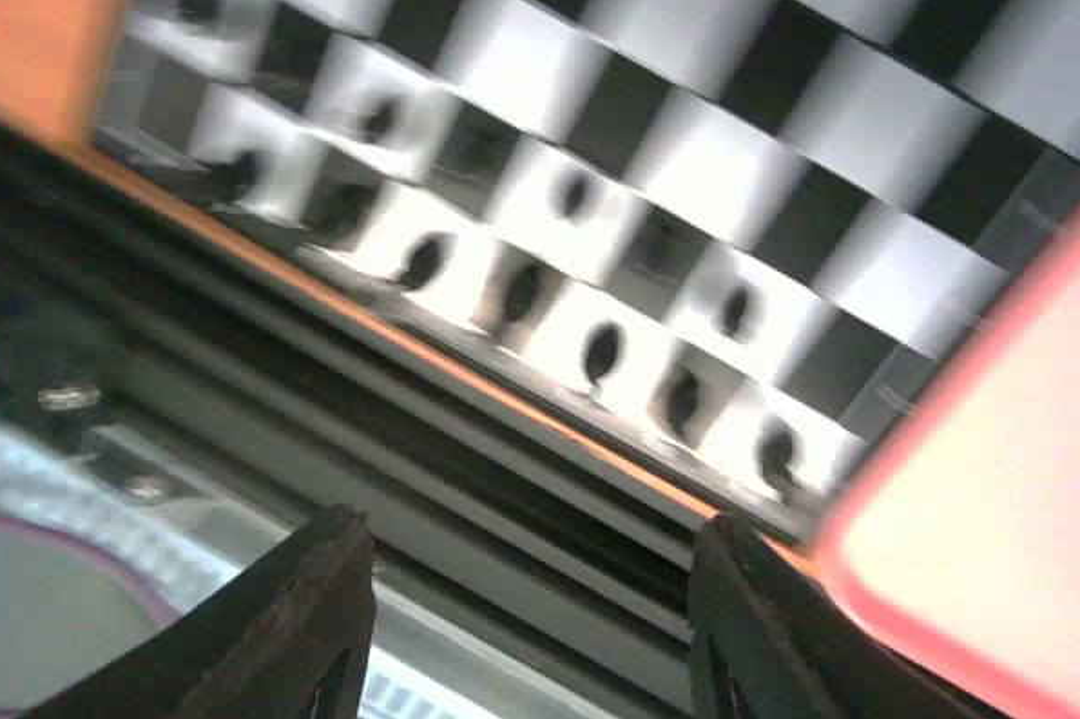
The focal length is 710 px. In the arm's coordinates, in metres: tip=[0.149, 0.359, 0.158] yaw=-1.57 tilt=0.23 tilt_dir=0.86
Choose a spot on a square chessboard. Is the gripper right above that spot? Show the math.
Square chessboard: pixel (698, 147)
Going straight down, the gripper lands at: (616, 288)
Gap right in the image ≈ 0.022 m
Gap up in the image ≈ 0.043 m
Image right, in the arm's axes = (cos(yaw), sin(yaw)) = (cos(-1.57), sin(-1.57)) = (0.001, -1.000)
Image up, in the arm's axes = (-sin(yaw), cos(yaw)) = (1.000, 0.001)
Move = gap right × image right + gap up × image up = 0.022 × (0.001, -1.000) + 0.043 × (1.000, 0.001) = (0.043, -0.022) m
Goal = tip + move = (0.149, 0.359) + (0.043, -0.022) = (0.192, 0.337) m
Distance to move = √(0.043² + (-0.022)²) = 0.048 m
Lined up (within 0.02 m)? 0.048 ≥ 0.02, so no
